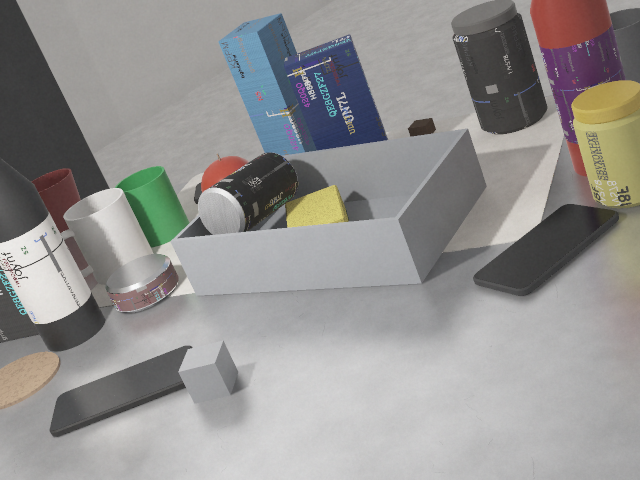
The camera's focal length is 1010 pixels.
Estimate how far from the lens the point at <386, 423> is. I need it in millimetres. A rough figure will do. Answer in a sentence. -> The range from the camera to the point at <386, 423> is 836 mm.
Which object lies further away from the lens, the jar at <610, 141> or the box at <267, 83>? Answer in a sentence. -> From the camera's viewpoint, the farther of the jar at <610, 141> and the box at <267, 83> is the box.
I want the depth gap: how far behind the point at <573, 269> is the point at <121, 193>? I need it in millimetres. A rough figure will do. Answer in a sentence. -> The point at <121, 193> is farther from the camera than the point at <573, 269> by 363 mm.
For this image, determine the depth of the cube at <208, 372>. I need it in millimetres. A rough figure will do. Answer in a sentence. -> From the lens, the cube at <208, 372> is about 956 mm away.
Estimate the distance that separates the jar at <610, 141> and the can at <248, 195>. I need it in millimetres. A rough figure will do. Reply in plain English. -> Straight-line distance, the jar at <610, 141> to the can at <248, 195>: 404 mm.
